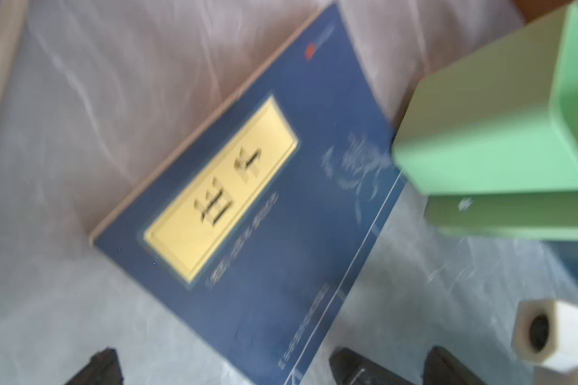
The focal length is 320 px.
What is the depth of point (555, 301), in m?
0.162
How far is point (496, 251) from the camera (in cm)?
31.4
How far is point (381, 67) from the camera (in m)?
0.254
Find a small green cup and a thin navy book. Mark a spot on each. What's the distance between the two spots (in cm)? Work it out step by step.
Small green cup: pixel (505, 117), depth ≈ 17.1 cm
Thin navy book: pixel (264, 201), depth ≈ 17.0 cm
Offset across the image ≈ 13.7 cm
Depth offset = 17.1 − 17.0 = 0.1 cm
Distance = √(offset across the image² + depth offset²) = √(13.7² + 0.1²) = 13.7 cm
